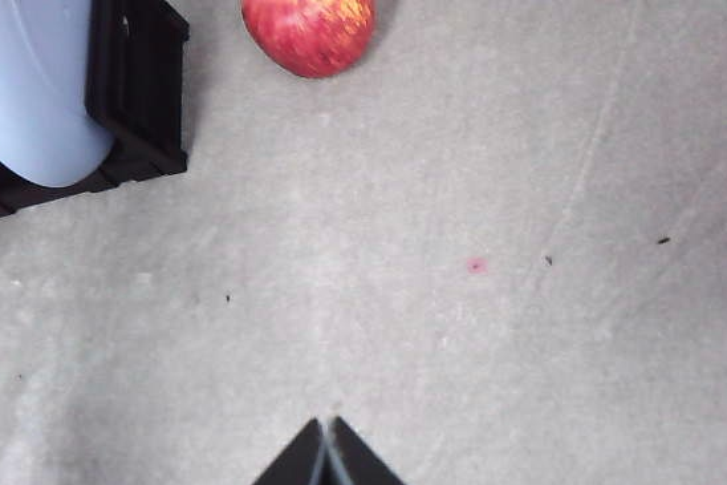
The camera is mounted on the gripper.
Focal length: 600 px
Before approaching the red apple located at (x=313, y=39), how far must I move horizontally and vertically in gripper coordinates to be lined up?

0.8cm to the left, then 9.6cm up

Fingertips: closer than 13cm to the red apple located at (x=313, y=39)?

No

